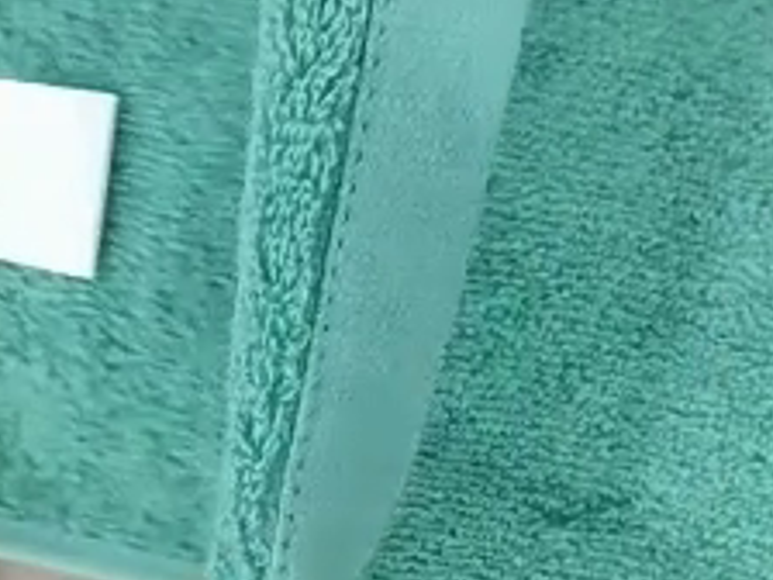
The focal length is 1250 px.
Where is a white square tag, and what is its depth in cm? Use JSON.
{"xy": [36, 170], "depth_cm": 20.4}
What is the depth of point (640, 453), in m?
0.195
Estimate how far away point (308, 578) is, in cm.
15.2
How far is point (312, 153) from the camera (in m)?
0.149
